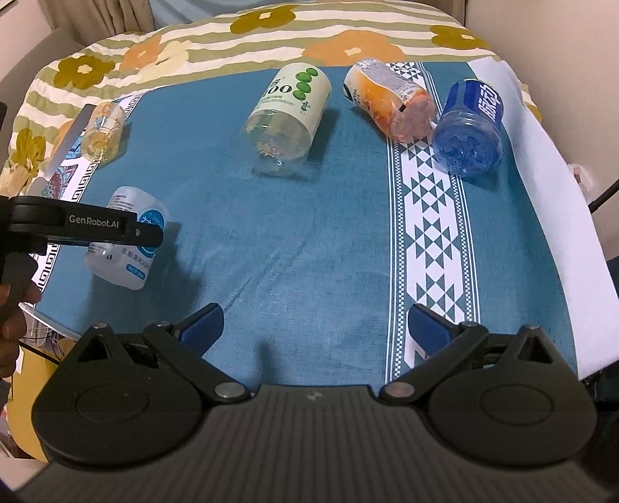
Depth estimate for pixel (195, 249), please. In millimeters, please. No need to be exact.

239 millimetres

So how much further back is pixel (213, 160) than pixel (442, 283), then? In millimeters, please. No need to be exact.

85 millimetres

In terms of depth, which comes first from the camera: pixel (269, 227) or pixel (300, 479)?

pixel (300, 479)

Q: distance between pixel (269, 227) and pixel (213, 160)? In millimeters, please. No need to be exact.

112 millimetres

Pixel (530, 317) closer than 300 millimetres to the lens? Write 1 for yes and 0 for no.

1

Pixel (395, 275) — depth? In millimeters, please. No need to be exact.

208 millimetres

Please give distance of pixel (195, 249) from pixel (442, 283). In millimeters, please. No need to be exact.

205 millimetres

